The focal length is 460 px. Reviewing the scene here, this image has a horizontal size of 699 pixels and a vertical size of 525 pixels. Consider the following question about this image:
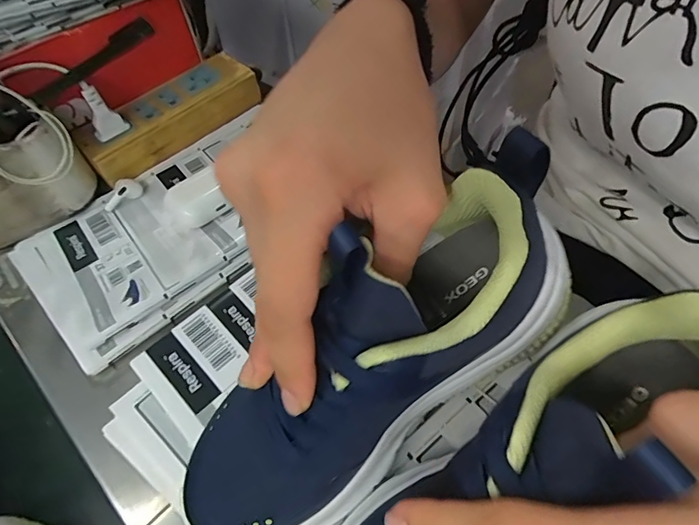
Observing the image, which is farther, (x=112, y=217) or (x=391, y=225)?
(x=112, y=217)

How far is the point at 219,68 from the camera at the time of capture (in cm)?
40.3

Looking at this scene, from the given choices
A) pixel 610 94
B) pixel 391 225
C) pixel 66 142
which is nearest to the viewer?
pixel 391 225

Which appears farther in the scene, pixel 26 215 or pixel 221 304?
pixel 26 215

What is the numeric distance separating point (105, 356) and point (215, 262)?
0.086 m

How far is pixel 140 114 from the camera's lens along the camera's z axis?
0.377 meters

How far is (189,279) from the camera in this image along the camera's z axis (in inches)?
11.54

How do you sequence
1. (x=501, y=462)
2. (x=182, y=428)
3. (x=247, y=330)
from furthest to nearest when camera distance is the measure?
(x=247, y=330)
(x=182, y=428)
(x=501, y=462)

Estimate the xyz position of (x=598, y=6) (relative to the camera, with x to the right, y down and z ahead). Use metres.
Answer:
(0.098, -0.100, 0.179)

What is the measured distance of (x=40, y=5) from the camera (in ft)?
1.063

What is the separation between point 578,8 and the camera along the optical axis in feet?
0.616

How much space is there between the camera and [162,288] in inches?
11.30

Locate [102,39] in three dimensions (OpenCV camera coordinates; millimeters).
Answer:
(-192, -174, 356)

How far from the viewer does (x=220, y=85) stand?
39.2 centimetres

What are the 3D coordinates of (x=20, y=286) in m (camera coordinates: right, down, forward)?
(-0.234, 0.017, 0.324)

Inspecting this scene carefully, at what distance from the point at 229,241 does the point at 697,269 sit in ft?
0.876

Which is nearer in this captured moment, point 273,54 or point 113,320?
point 113,320

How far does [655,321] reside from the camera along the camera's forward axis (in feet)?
0.475

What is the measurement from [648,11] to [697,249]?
11.9 centimetres

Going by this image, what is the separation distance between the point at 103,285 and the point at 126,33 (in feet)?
0.597

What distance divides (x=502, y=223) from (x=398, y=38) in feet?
0.276

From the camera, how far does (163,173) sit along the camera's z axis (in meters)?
0.375
